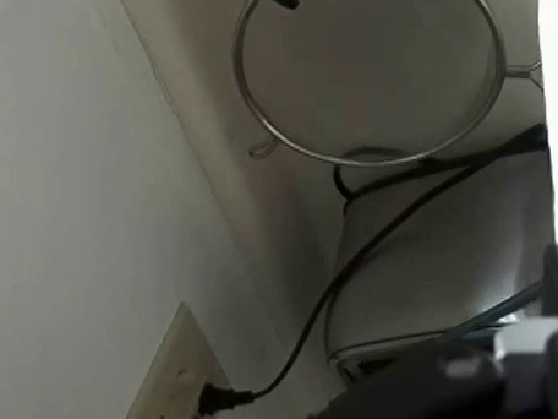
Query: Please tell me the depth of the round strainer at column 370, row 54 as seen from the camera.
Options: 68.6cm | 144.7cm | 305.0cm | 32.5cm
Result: 68.6cm
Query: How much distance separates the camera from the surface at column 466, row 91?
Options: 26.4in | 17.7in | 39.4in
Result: 26.4in
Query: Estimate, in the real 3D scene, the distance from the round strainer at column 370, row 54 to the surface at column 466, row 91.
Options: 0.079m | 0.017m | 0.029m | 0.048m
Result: 0.079m
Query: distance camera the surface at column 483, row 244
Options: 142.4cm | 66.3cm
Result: 66.3cm
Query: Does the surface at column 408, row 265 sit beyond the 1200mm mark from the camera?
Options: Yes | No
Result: No
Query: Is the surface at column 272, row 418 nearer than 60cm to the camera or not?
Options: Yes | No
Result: No
